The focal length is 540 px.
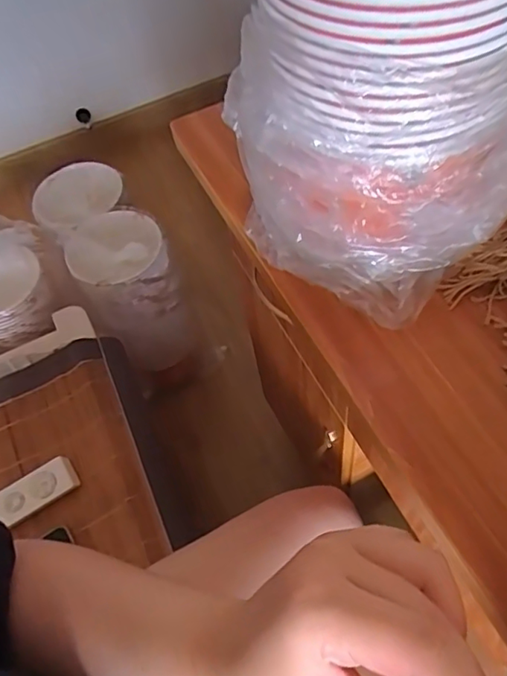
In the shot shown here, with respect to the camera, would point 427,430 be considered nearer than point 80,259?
Yes

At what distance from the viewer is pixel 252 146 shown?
353mm

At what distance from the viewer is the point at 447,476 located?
359 millimetres

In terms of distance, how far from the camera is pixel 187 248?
1.880 m

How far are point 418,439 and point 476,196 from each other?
16.9 centimetres

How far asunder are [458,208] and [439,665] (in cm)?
26.3

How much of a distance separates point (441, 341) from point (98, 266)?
681mm

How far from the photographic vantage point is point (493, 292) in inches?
16.53

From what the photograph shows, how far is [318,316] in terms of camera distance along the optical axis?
0.424 meters

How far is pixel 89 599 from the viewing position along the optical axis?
0.312 meters

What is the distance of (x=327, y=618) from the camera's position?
0.188 metres

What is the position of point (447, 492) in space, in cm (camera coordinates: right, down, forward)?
(12.8, 10.2, 35.1)

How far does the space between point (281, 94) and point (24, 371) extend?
2.137 feet

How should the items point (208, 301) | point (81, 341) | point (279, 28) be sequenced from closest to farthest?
point (279, 28) → point (81, 341) → point (208, 301)

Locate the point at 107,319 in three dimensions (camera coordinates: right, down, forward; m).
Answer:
(-0.264, -0.035, 0.998)

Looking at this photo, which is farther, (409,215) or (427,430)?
(427,430)

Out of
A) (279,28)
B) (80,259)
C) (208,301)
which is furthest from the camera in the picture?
(208,301)

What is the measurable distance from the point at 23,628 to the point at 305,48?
352 mm

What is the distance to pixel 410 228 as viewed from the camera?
347 millimetres

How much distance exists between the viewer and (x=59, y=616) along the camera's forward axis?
1.009ft

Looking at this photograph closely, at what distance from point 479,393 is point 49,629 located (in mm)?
313

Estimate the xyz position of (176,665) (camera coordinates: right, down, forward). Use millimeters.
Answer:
(-35, 150, 249)

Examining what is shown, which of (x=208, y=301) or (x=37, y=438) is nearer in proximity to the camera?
(x=37, y=438)
